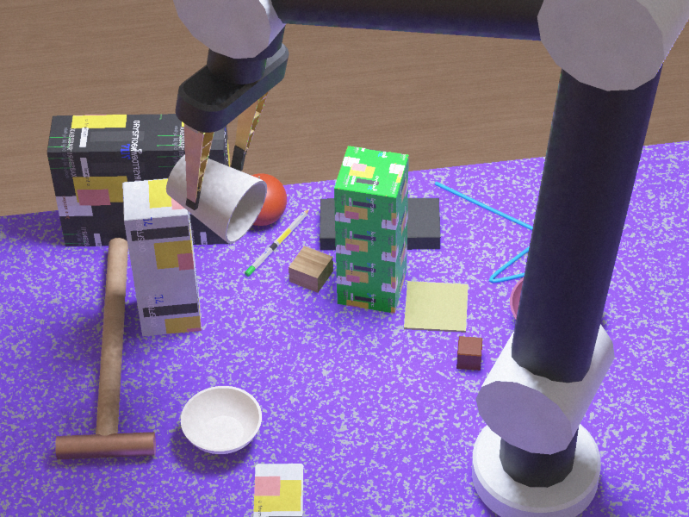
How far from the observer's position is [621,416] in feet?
6.52

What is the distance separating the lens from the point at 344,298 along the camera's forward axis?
2.10 meters

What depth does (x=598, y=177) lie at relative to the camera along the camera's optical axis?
1.51m

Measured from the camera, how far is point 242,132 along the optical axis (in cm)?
184.1

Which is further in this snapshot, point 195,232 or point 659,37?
point 195,232

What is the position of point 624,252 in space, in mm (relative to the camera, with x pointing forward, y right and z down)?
(2158, 350, -8)

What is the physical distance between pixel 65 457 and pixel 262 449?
0.22 m

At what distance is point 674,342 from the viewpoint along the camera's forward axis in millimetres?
2059

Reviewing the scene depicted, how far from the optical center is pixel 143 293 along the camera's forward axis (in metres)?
2.02

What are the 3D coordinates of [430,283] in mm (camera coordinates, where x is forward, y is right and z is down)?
(2123, 105, 30)

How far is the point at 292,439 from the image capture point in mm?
1972

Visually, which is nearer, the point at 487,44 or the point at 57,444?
the point at 57,444

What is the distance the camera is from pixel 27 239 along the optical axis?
86.11 inches

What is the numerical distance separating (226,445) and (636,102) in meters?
0.72

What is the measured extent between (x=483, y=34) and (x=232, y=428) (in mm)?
672

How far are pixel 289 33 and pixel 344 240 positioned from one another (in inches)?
60.91

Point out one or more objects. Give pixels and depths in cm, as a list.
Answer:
- block (469,352): 201.7 cm
- bowl (221,420): 198.7 cm

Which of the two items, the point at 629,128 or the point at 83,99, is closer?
the point at 629,128
